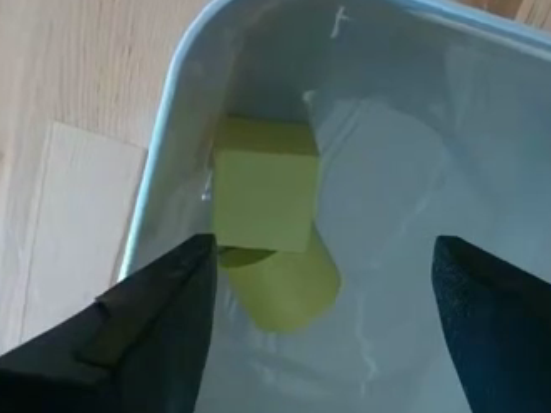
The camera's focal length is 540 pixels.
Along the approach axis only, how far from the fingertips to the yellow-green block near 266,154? ~1.6 in
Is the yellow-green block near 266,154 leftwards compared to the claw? yep
